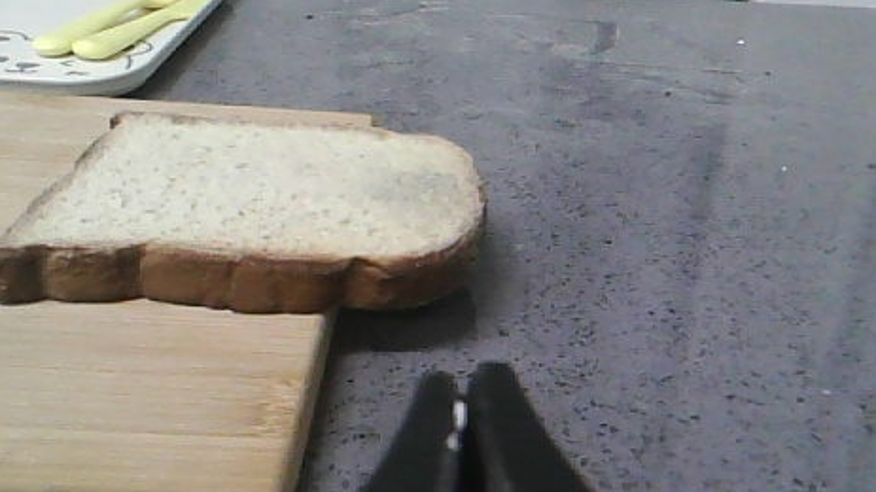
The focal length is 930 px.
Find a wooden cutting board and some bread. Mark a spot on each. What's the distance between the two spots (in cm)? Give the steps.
Wooden cutting board: at (69, 398), depth ≈ 22.9 cm
Bread: at (246, 212), depth ≈ 28.7 cm
Offset across the image ≈ 5.3 cm
Depth offset = 28.7 - 22.9 = 5.8 cm
Straight-line distance = sqrt(offset across the image^2 + depth offset^2) = sqrt(5.3^2 + 5.8^2) = 7.9 cm
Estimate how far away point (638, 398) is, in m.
0.269
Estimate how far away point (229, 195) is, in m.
0.297
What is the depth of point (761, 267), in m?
0.345
